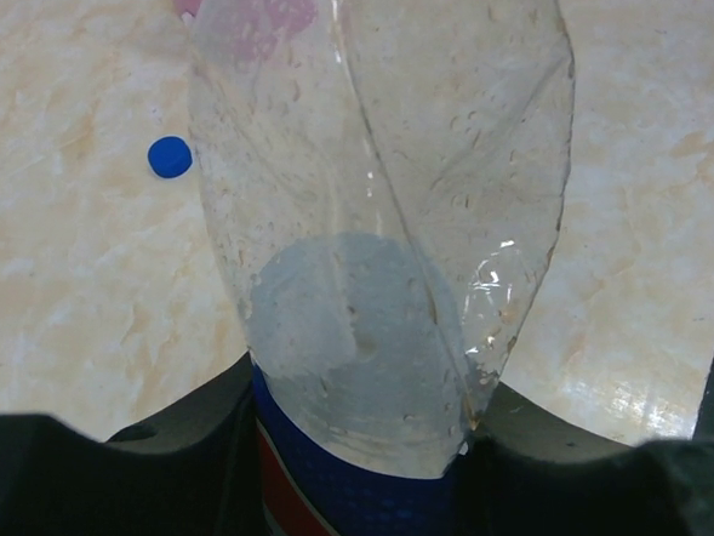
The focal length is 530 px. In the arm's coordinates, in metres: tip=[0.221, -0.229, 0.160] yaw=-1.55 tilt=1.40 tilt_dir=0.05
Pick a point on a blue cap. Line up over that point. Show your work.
Blue cap: at (169, 155)
Going straight down, the gripper lands at: (399, 441)
Offset right in the image ≈ -0.155 m
Offset up in the image ≈ 0.196 m
Image right, in the arm's axes = (cos(yaw), sin(yaw)) = (cos(-1.55), sin(-1.55)) = (0.021, -1.000)
Image up, in the arm's axes = (-sin(yaw), cos(yaw)) = (1.000, 0.021)
Move = offset right * image right + offset up * image up = -0.155 * (0.021, -1.000) + 0.196 * (1.000, 0.021) = (0.193, 0.159) m
Target = tip + move = (0.221, -0.229) + (0.193, 0.159) = (0.414, -0.070) m
Length of the move = sqrt(0.193^2 + 0.159^2) = 0.250 m
Lined up already (within 0.02 m)? 0.250 >= 0.02, so no
